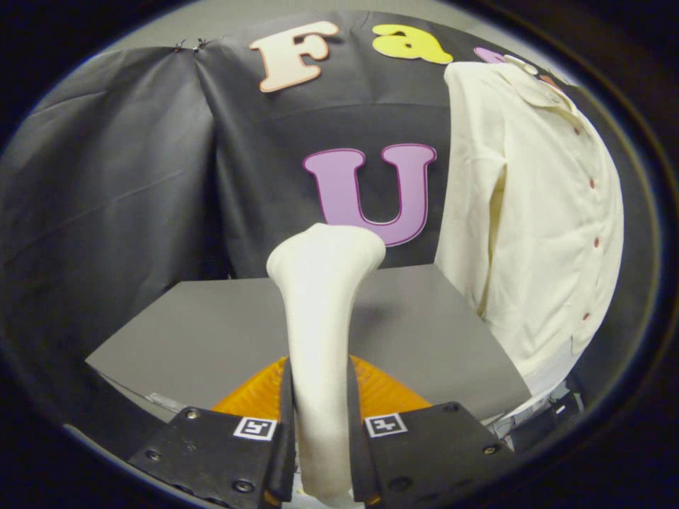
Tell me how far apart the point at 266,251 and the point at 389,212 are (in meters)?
0.335

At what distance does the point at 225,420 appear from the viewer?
0.054 m

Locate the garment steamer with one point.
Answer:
[321, 338]

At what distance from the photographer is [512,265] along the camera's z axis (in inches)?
7.83

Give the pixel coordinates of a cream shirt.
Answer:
(537, 211)

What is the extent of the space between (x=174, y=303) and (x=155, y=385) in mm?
208

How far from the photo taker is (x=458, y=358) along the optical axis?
17.2 cm

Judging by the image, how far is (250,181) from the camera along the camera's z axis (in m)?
0.516

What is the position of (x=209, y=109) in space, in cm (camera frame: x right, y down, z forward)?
(-30.7, -41.7, 39.3)

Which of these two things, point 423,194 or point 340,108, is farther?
point 423,194

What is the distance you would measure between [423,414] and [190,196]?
1.731 feet

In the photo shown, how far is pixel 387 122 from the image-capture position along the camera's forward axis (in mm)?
452

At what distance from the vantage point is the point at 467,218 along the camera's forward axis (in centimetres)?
25.0

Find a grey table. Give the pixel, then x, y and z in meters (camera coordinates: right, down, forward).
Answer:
[218,333], at (-0.147, 0.110, 0.240)

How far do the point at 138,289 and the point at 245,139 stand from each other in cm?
46.8

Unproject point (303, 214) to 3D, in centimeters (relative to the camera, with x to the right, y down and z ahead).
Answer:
(-9.3, -11.9, 58.6)

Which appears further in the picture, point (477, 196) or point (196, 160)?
point (196, 160)

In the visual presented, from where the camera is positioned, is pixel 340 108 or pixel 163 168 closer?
pixel 163 168

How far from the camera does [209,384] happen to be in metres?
0.158

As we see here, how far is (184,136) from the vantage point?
1.203 ft
